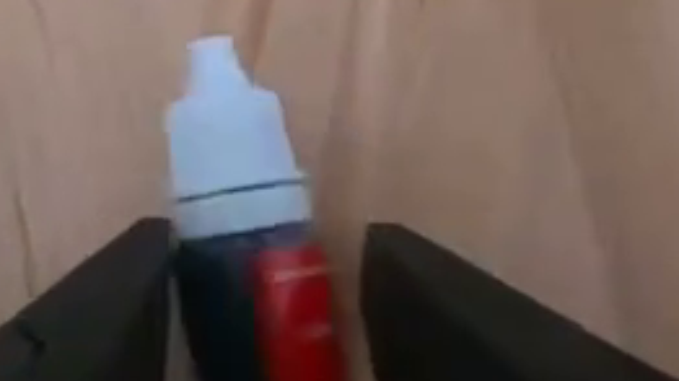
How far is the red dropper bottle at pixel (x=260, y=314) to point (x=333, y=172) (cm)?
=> 2.5 centimeters.
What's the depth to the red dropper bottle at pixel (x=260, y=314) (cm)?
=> 9.6 centimeters.
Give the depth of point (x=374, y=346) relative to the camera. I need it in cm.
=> 10.3 centimeters.
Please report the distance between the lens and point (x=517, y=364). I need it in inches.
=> 2.8 inches.
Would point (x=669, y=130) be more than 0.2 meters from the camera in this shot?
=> Nope.
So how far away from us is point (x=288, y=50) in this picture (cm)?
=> 11.4 centimeters.
